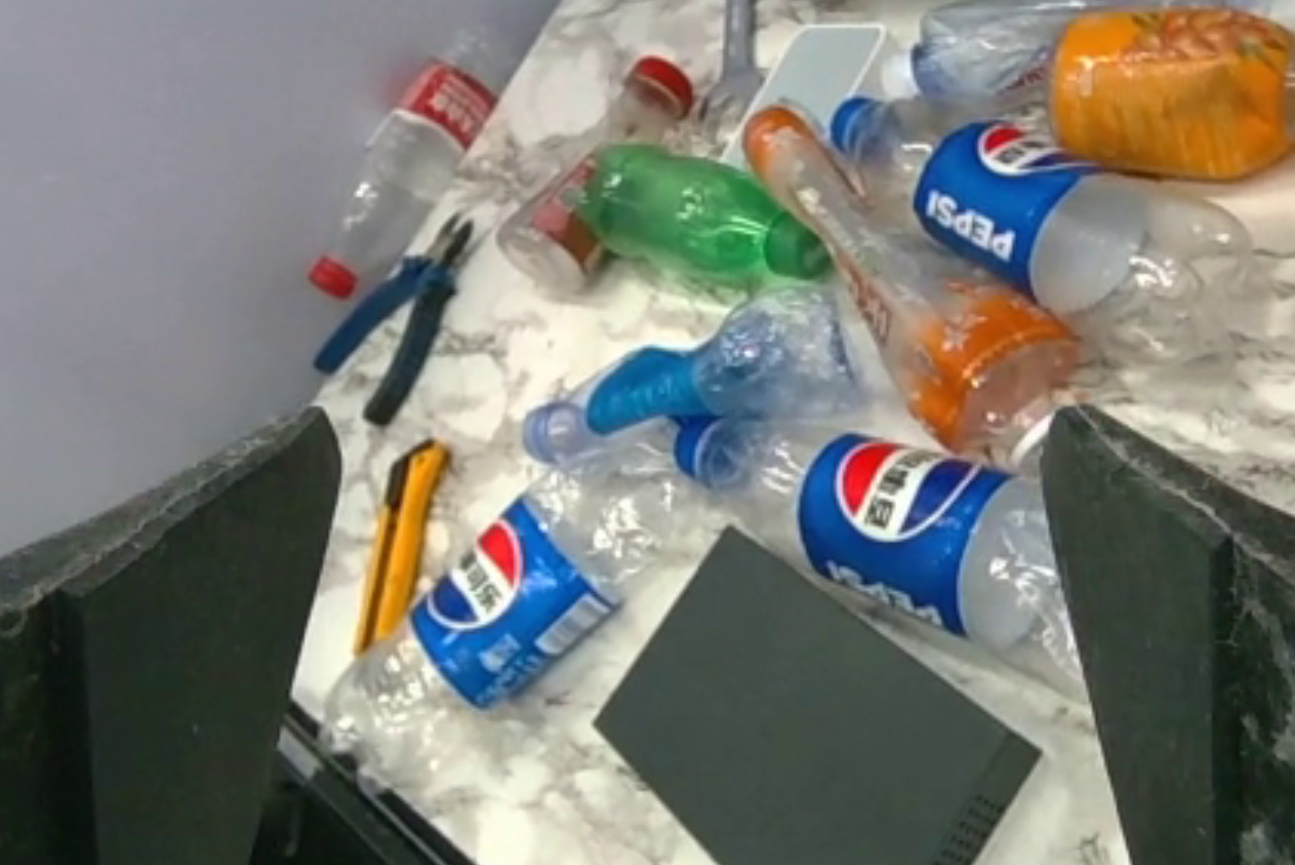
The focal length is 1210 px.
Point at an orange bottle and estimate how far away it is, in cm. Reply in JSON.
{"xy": [979, 361], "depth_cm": 43.8}
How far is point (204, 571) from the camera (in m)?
0.11
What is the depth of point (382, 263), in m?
0.87
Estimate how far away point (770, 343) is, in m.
0.50
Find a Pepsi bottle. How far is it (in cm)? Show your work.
Location: (930, 534)
Edges: (863, 593), (928, 453)
Size in pixels = sqrt((928 - 863)**2 + (593 - 453)**2) = 154 px
True size ~ 5.5 cm
Distance from the camera = focal length * true size / size in pixels = 1210 * 5.5 / 154 = 43.2 cm
